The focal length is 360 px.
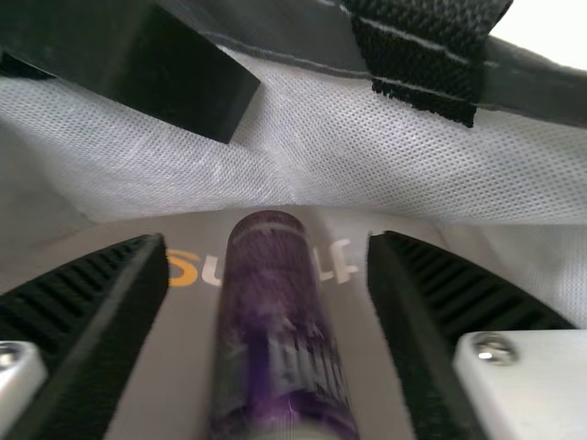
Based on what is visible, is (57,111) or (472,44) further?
(57,111)

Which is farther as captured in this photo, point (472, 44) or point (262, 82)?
point (262, 82)

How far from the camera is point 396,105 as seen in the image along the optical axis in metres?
0.100

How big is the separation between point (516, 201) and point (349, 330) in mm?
150

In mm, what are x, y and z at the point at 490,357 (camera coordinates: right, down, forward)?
(34, 24, 62)

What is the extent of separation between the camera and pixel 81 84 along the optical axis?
0.245 ft

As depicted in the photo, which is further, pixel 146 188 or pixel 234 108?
pixel 146 188

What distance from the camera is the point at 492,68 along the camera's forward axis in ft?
0.254

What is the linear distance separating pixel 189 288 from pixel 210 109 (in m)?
0.177

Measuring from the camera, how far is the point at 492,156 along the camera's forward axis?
3.83 inches

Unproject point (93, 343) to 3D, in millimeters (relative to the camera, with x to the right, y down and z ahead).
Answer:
(-40, 25, 71)

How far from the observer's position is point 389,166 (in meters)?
0.113

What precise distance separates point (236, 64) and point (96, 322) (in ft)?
0.242

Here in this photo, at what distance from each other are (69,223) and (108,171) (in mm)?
48

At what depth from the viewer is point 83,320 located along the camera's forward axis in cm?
7.6

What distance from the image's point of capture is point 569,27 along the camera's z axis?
0.789 feet

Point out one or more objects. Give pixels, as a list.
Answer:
- purple container (275, 330)

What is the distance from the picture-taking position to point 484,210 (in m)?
0.107
